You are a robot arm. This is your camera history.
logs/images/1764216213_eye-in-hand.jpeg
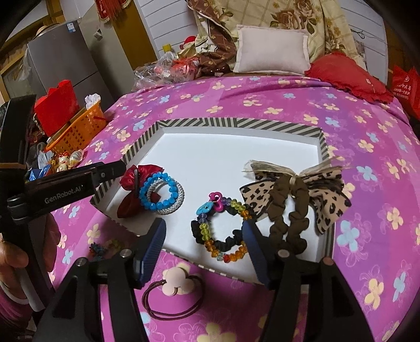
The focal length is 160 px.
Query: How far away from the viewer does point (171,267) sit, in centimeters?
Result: 16.3
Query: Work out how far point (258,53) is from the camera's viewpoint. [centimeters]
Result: 58.7
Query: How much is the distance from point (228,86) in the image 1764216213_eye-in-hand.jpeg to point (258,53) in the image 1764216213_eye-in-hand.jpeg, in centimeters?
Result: 40.9
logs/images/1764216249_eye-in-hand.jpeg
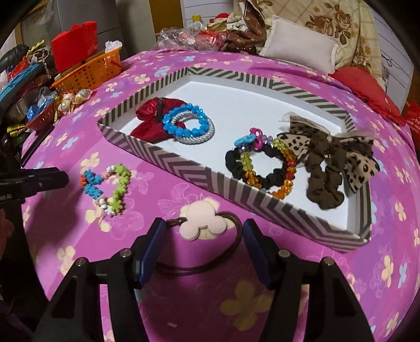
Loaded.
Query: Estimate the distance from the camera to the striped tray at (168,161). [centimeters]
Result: 13.8
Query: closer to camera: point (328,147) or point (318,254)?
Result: point (318,254)
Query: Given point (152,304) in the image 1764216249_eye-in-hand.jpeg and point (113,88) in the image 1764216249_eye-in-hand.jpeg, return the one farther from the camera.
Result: point (113,88) in the image 1764216249_eye-in-hand.jpeg
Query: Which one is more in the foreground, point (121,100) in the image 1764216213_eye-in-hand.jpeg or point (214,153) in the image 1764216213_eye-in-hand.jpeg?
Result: point (214,153) in the image 1764216213_eye-in-hand.jpeg
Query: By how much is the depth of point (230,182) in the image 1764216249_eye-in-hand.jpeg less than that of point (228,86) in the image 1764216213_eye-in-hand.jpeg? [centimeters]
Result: 34.6
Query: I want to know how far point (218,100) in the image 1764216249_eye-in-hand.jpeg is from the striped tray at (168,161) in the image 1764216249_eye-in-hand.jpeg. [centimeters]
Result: 16.3
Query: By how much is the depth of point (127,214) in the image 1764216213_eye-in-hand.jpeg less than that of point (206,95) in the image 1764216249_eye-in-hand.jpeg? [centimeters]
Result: 4.4
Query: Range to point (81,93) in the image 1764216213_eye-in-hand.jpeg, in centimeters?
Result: 91.7
